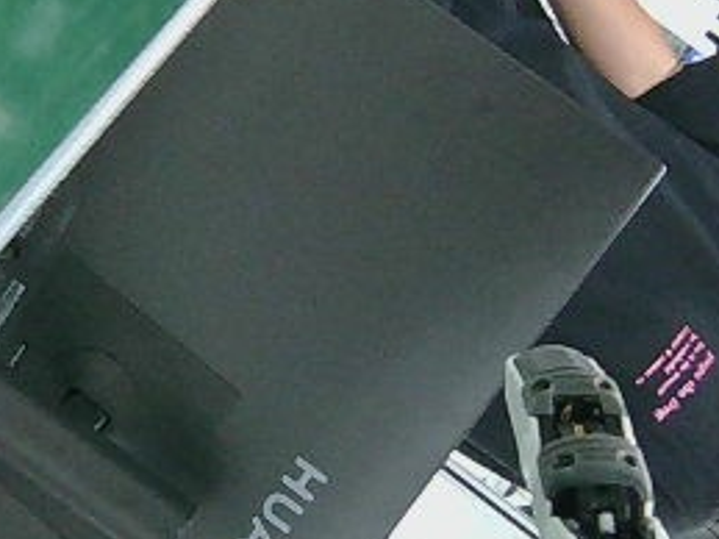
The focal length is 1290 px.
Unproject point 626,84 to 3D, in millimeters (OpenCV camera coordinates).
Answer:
(312, -216, 1518)

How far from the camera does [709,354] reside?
1.382 meters

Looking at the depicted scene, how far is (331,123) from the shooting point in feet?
2.094

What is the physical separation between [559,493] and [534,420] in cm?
1.8

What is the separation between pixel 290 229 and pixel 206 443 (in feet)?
0.381

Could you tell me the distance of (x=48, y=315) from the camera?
2.210 feet

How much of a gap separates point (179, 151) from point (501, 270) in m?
0.176

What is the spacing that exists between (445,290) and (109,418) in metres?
0.187

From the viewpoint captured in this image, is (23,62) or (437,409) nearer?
(23,62)

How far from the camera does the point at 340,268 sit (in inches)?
25.00

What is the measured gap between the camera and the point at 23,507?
2.206ft

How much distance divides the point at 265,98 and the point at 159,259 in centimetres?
9.8

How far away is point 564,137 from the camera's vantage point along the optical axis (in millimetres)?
611

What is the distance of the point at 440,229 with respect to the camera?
2.048ft

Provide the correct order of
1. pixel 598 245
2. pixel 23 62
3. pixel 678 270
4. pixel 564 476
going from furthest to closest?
pixel 678 270
pixel 598 245
pixel 23 62
pixel 564 476

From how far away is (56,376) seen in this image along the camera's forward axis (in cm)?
67.1

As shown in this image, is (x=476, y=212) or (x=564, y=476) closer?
(x=564, y=476)

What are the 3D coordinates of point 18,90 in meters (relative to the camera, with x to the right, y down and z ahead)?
(-0.067, -0.035, 0.252)

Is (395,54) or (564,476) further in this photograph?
(395,54)

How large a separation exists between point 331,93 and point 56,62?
386 millimetres

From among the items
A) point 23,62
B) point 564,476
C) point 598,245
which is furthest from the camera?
point 598,245

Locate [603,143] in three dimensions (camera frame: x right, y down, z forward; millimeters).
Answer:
(114, -59, 608)

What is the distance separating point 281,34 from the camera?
646 mm
